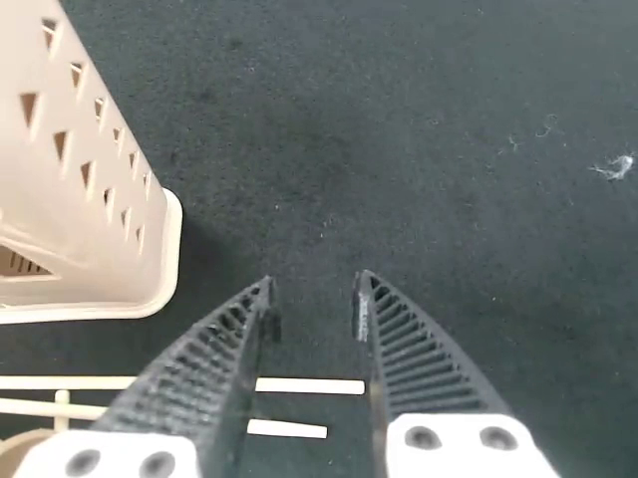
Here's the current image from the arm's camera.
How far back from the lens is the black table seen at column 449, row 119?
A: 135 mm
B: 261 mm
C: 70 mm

B

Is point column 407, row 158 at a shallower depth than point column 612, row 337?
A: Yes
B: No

B

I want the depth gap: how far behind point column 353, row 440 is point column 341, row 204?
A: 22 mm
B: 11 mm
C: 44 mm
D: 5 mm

C

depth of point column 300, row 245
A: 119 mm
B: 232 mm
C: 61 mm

B

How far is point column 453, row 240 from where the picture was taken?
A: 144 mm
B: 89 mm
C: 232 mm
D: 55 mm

C

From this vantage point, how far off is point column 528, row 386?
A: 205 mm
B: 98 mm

A

